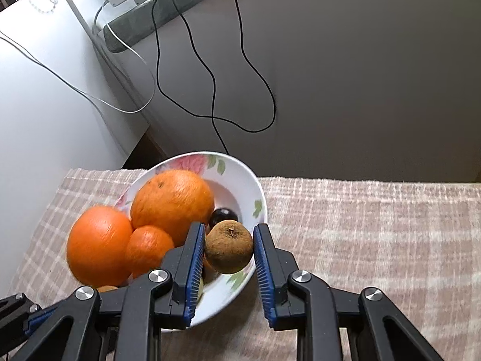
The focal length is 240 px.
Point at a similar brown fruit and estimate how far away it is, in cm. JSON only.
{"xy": [229, 247], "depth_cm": 11.1}
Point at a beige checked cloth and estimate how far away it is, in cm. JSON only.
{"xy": [382, 235], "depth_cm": 15.6}
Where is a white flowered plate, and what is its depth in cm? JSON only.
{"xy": [256, 192], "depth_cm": 19.3}
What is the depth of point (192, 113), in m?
0.580
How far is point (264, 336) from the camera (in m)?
0.144
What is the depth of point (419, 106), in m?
0.352
